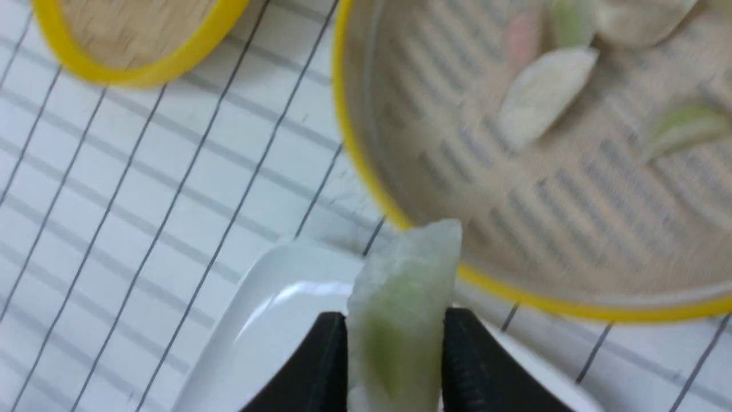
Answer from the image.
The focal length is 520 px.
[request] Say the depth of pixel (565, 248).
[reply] Around 27.1 centimetres
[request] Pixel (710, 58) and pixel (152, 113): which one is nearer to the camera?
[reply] Pixel (710, 58)
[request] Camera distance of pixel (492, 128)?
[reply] Around 27.9 centimetres
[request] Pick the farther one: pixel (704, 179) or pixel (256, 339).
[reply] Pixel (256, 339)
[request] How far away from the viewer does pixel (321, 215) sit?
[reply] Around 32.2 centimetres
